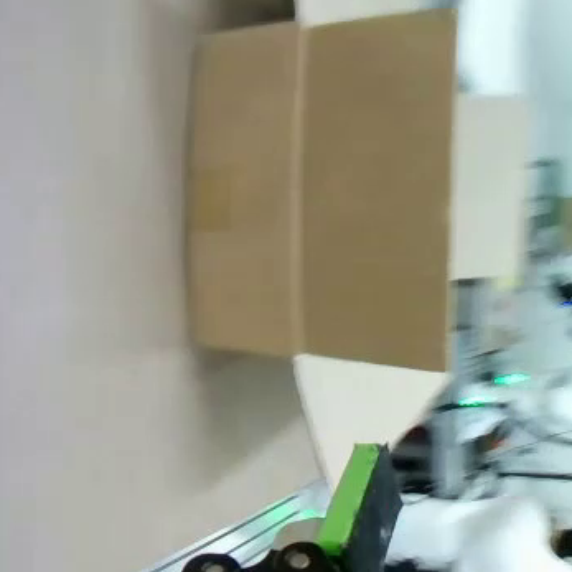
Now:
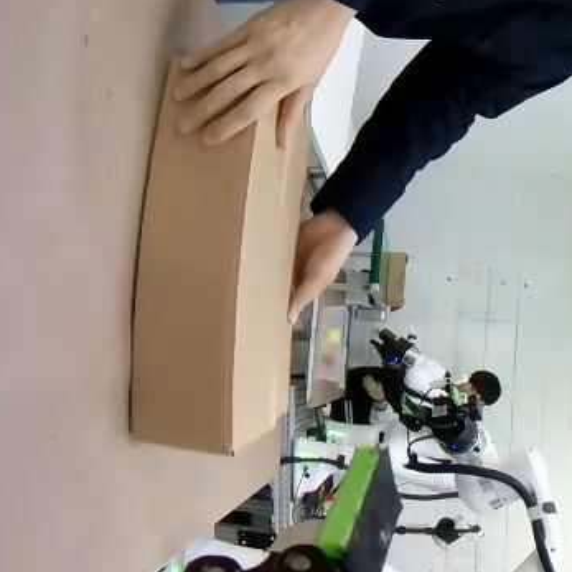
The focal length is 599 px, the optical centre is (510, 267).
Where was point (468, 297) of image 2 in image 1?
out of view
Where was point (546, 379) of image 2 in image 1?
out of view
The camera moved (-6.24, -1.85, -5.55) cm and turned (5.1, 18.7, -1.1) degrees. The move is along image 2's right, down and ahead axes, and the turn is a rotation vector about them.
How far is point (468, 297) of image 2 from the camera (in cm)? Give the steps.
In image 1: out of view, so can't triangulate
Depth ≈ 330.3 cm
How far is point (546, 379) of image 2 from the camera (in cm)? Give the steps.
In image 1: out of view, so can't triangulate
Depth ≈ 333.3 cm
